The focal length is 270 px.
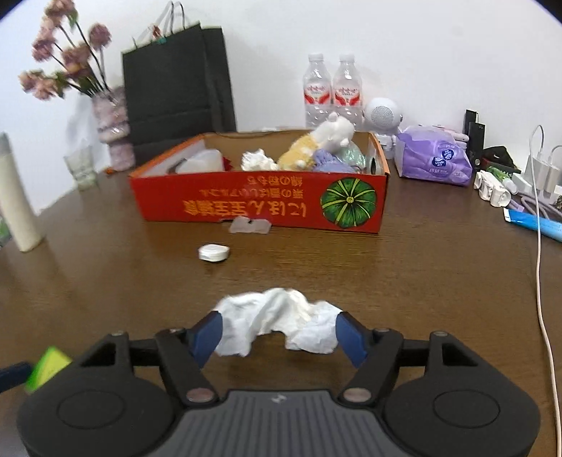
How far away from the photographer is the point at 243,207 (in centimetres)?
31.0

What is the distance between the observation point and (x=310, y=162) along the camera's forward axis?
382mm

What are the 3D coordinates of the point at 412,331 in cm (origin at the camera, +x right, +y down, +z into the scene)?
(10.2, 7.8, 17.7)

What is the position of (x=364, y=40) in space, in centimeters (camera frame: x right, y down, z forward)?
(18.5, -42.8, 47.1)

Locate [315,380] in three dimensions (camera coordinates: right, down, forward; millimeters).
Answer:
(23, 98, 153)

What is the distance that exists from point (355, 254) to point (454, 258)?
114 mm

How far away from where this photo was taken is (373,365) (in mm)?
66

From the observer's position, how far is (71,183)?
87.8cm

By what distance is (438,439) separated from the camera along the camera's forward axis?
0.033m

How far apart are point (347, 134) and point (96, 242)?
41.0cm

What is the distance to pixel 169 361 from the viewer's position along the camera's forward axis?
65 mm

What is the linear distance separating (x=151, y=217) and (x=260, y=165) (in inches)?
7.13

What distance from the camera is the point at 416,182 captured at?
415 millimetres

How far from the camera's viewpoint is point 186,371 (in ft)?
0.201

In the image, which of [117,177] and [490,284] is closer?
[490,284]

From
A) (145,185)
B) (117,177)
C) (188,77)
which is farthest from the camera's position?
(117,177)

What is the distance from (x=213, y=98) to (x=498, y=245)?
0.574 metres

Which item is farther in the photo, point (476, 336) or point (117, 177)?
point (117, 177)

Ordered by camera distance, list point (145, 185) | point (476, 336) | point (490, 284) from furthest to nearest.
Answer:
point (145, 185) > point (490, 284) > point (476, 336)

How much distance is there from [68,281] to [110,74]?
71.0 centimetres

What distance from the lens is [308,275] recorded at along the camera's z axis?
0.795ft

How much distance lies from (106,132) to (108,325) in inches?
24.00

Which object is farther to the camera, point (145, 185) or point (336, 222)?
point (145, 185)
